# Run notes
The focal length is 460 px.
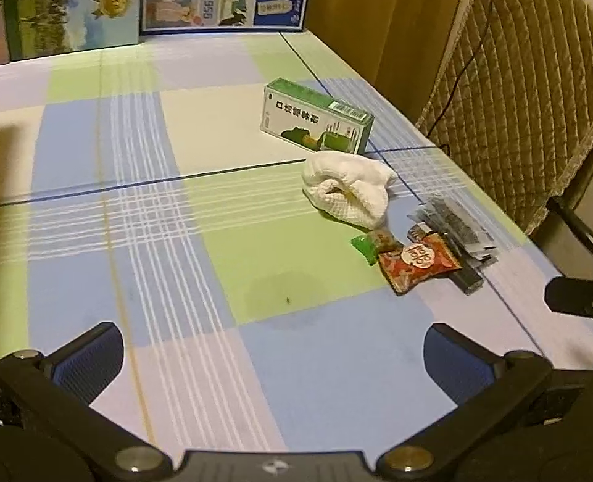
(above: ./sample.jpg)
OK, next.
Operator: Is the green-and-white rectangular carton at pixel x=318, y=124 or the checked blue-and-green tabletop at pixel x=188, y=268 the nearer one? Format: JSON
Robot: {"estimate": "checked blue-and-green tabletop"}
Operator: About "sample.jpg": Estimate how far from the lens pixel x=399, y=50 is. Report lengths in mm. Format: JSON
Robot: {"estimate_mm": 1016}
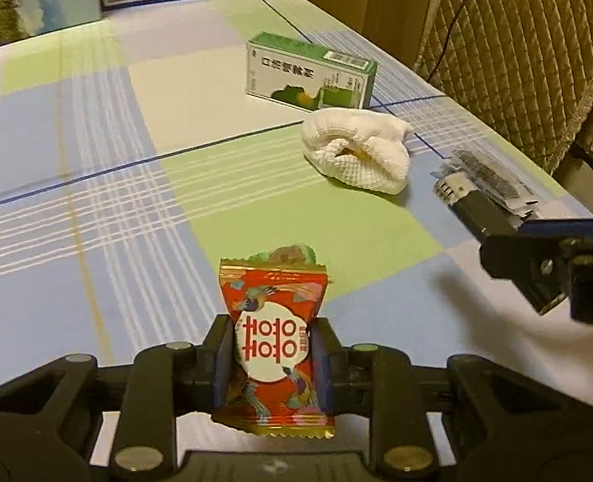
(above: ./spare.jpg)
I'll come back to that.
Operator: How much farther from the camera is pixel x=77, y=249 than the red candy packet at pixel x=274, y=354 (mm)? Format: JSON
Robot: {"estimate_mm": 134}
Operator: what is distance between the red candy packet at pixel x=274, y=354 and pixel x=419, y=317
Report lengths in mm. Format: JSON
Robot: {"estimate_mm": 148}
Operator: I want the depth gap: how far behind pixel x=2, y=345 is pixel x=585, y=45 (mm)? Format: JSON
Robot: {"estimate_mm": 402}
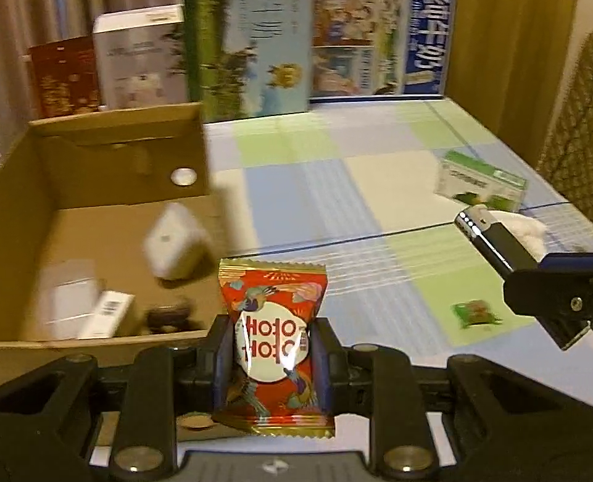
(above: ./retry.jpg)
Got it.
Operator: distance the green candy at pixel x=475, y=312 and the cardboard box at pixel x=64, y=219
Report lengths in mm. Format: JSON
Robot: {"estimate_mm": 491}
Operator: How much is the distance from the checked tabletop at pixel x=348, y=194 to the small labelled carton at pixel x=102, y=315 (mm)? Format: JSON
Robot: {"estimate_mm": 352}
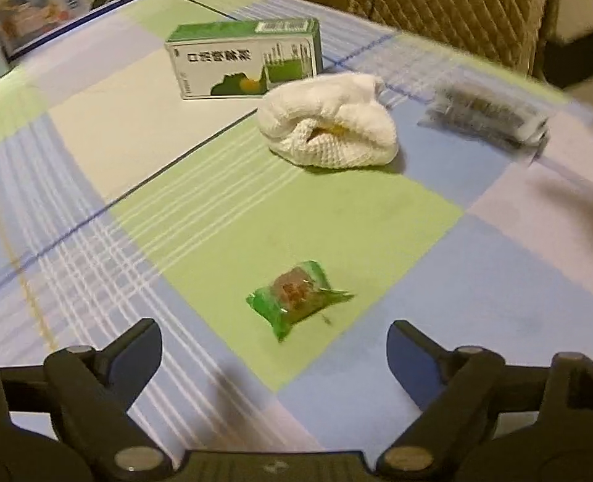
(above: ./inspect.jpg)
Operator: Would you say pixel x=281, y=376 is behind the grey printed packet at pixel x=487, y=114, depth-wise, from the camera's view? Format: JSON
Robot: {"estimate": false}
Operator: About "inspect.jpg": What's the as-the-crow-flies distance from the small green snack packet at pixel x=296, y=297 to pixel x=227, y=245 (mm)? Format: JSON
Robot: {"estimate_mm": 63}
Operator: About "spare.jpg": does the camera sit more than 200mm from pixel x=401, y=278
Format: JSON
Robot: {"estimate": true}
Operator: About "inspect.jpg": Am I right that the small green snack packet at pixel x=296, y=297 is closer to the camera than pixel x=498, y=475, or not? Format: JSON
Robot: {"estimate": false}
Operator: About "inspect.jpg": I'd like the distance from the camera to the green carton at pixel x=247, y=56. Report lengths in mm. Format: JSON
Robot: {"estimate_mm": 322}
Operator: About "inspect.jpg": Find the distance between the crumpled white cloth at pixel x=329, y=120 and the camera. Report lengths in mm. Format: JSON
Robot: {"estimate_mm": 264}
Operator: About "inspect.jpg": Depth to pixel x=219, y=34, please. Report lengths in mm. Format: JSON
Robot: {"estimate_mm": 315}
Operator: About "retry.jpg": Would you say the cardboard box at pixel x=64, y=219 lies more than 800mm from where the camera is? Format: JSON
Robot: {"estimate": false}
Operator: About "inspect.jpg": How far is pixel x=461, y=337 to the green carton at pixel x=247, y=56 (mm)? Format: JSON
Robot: {"estimate_mm": 245}
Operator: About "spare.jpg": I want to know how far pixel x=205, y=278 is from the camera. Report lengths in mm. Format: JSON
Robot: {"estimate_mm": 277}
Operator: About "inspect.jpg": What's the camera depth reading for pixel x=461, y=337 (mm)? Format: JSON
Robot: {"estimate_mm": 206}
